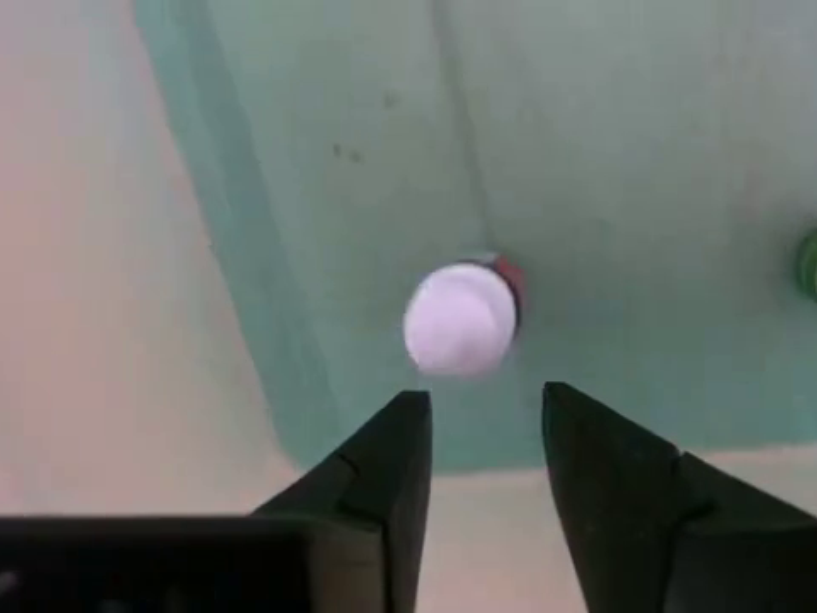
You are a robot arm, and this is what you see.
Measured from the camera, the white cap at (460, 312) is 8.1cm away.
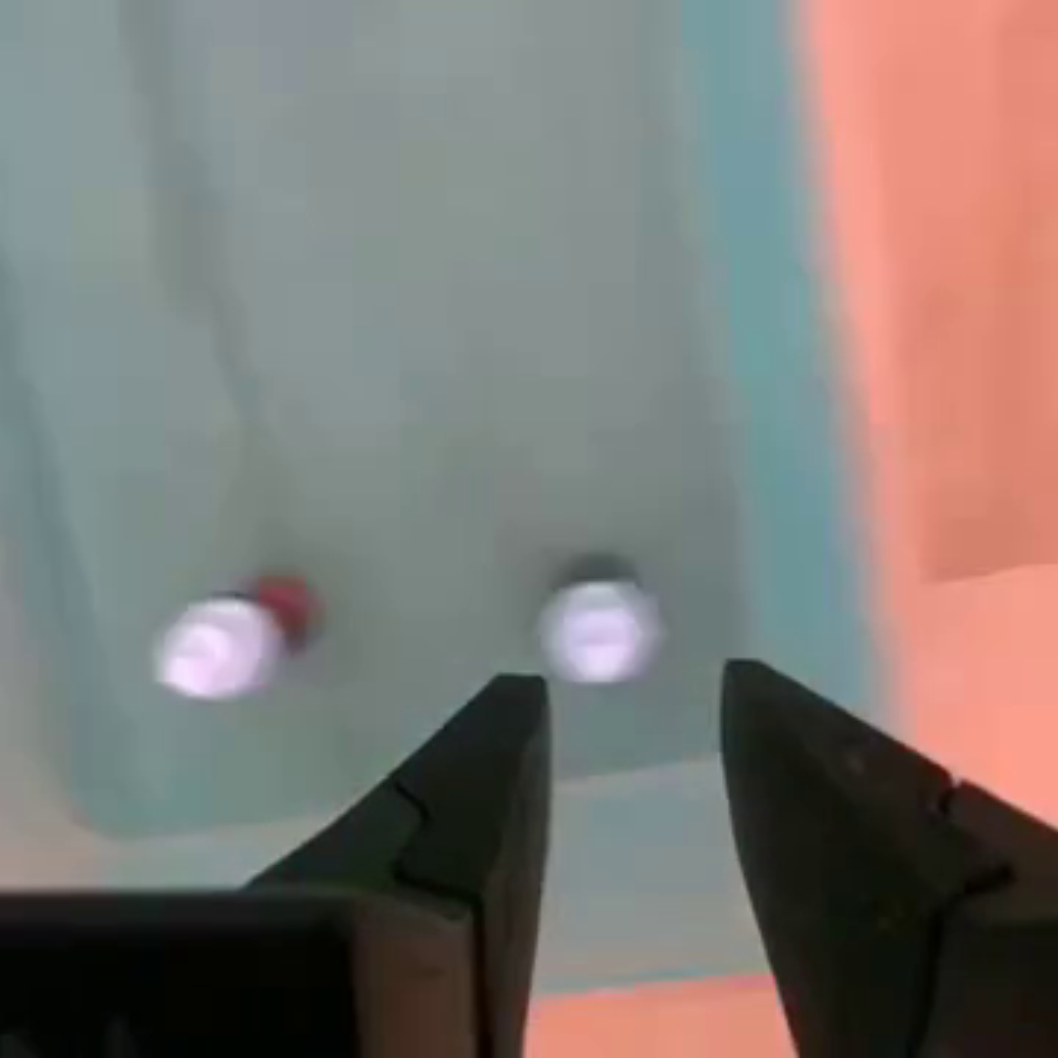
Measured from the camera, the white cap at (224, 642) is 18.0cm away.
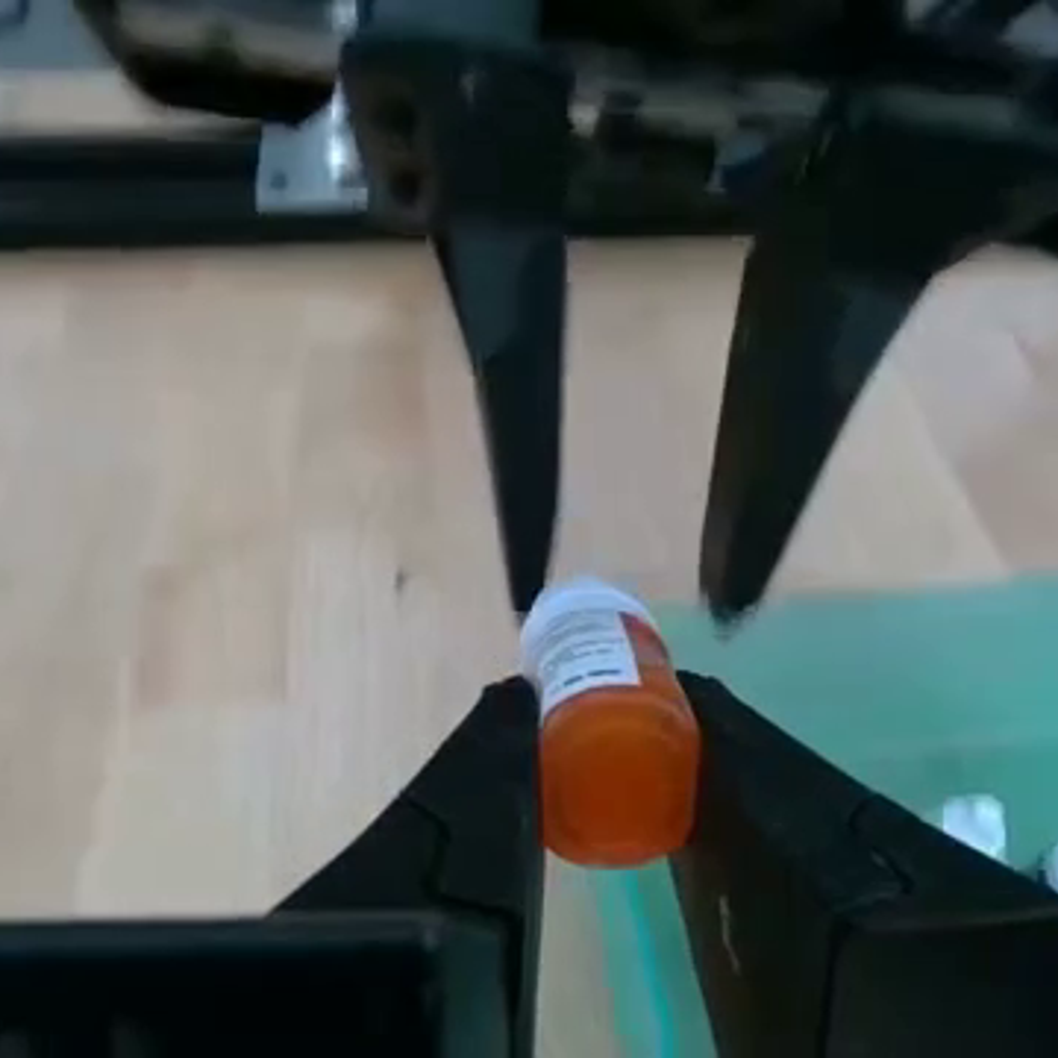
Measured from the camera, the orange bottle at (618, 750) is 9.1cm away.
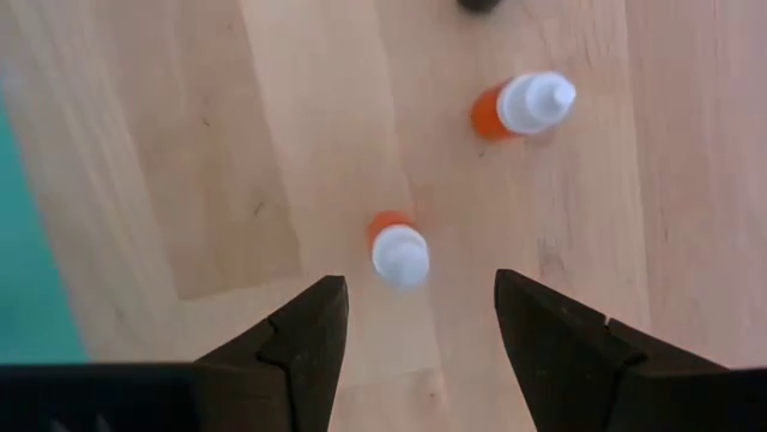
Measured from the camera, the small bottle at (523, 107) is 10.9cm away.
